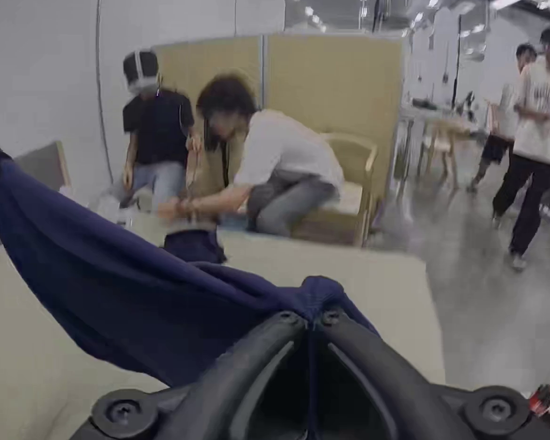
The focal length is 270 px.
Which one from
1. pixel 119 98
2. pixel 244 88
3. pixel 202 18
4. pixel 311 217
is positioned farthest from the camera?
pixel 202 18

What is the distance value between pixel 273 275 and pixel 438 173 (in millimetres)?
3130

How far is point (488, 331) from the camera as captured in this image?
3.462 ft

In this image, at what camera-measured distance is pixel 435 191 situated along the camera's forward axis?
8.919 feet

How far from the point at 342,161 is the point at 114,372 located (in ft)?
5.16

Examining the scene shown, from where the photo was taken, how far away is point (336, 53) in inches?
60.13

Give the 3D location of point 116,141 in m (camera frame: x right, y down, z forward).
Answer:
(-1.246, -0.564, 1.805)

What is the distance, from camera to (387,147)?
67.51 inches

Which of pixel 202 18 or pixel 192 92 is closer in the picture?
pixel 192 92

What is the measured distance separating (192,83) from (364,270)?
188.2 cm

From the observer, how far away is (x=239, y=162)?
2060mm

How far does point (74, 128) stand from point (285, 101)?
1.51 m

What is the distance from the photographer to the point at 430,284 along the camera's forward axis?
1.46 metres

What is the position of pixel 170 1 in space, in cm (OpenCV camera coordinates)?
(-105.5, -196.1, 181.8)

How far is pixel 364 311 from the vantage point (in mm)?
758

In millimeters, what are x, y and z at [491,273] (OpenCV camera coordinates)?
(1479, 424, 1440)

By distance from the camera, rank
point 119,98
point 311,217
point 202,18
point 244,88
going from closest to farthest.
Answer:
point 244,88
point 311,217
point 119,98
point 202,18

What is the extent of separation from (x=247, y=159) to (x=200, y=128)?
1.07 meters

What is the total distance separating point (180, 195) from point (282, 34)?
1293mm

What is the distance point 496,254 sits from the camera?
160.0cm

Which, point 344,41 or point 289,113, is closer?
point 344,41

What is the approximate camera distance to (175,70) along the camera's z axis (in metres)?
1.87

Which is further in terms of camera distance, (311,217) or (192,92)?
(192,92)
